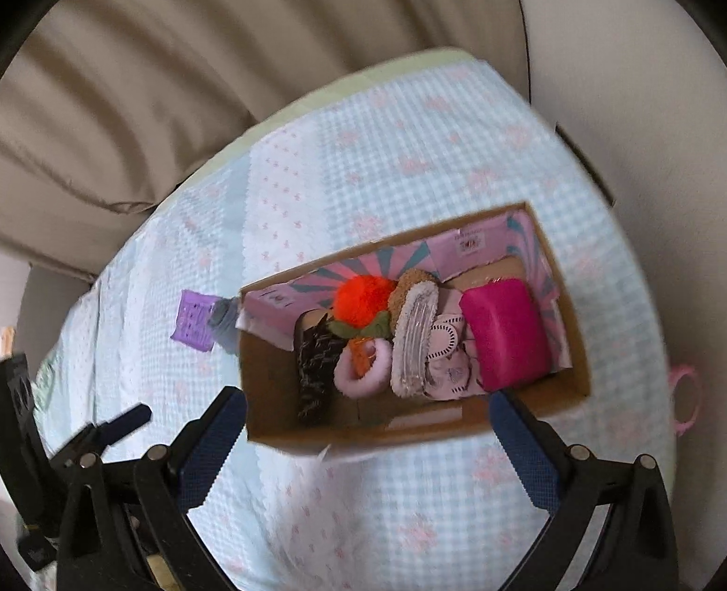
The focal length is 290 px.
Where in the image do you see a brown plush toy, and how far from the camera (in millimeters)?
(402, 290), 271 millimeters

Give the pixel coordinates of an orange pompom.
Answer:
(363, 300)

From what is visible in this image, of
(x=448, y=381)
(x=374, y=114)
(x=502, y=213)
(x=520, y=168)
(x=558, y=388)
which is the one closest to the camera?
(x=558, y=388)

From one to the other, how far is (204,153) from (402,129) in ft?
2.00

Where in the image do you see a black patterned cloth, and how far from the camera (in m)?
(316, 368), 0.304 m

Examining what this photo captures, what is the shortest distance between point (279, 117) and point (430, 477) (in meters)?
0.74

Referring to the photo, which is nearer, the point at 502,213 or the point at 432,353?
the point at 502,213

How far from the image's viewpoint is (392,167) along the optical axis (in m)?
0.39

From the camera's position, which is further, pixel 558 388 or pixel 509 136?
pixel 509 136

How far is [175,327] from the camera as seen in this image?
49.9cm

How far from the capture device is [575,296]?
9.50 inches

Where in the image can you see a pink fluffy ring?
(363, 375)

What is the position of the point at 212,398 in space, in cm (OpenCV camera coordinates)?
(-24.8, 16.5, 40.4)

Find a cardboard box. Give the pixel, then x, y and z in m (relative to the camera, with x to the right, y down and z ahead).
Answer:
(267,377), at (-0.106, 0.090, 0.295)

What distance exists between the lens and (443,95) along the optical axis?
15.56 inches

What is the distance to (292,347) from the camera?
1.111 feet

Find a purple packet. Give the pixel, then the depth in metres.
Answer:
[194, 326], 0.469 metres

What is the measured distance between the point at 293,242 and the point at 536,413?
1.246ft

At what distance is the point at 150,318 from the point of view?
0.56 m

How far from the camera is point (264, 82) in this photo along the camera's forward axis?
546 millimetres

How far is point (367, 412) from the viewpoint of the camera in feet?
0.97

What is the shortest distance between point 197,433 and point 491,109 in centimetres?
50.3

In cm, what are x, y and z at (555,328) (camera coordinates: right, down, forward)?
(15.2, 2.5, 19.0)
